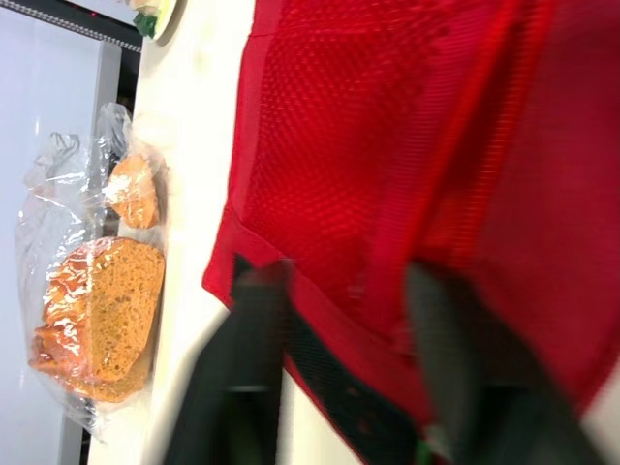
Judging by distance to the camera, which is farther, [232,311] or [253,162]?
[253,162]

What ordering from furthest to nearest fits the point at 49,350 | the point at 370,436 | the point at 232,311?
the point at 49,350 → the point at 370,436 → the point at 232,311

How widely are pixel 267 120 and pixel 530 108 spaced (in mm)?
106

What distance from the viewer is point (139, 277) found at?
308 millimetres

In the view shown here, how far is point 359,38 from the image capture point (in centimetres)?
12.4

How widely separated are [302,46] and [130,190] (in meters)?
0.232

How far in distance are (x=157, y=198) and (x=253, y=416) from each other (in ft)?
0.988

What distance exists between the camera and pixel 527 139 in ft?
0.321

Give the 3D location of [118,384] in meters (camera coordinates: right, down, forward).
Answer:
(-0.152, 0.120, 0.299)

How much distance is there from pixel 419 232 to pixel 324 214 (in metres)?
0.043

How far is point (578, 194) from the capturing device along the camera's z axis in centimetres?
9.6

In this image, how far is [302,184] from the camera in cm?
14.6

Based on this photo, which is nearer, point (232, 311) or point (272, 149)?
point (232, 311)

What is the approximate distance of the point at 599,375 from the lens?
0.090 m

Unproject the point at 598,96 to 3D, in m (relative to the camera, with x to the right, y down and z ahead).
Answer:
(0.071, -0.034, 0.093)

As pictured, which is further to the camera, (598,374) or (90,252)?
(90,252)

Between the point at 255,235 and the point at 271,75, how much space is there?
0.234 feet

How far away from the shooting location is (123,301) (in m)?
0.298

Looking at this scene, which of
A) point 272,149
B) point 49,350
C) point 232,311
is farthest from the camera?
point 49,350

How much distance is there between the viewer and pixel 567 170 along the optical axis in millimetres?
97

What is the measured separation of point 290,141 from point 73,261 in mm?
230

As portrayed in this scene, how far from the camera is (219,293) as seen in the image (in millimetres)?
205

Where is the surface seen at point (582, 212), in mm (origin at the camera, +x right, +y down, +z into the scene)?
(68, -5, 95)
